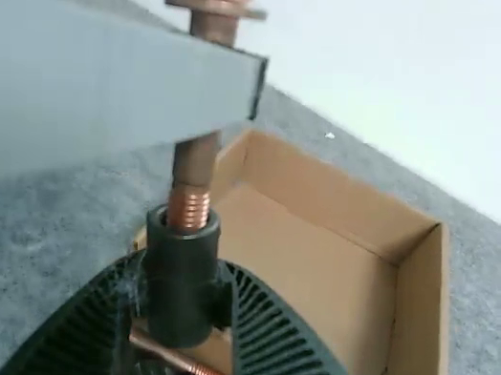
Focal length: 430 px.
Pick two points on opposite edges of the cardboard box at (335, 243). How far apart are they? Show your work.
Real size ≈ 16.7 cm
Opposite edges: (232, 144), (447, 351)
Apparent size = sqrt((447 - 232)^2 + (351 - 144)^2) = 298 px
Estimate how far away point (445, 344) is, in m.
0.21
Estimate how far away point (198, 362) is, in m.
0.21
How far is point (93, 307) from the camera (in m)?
0.10
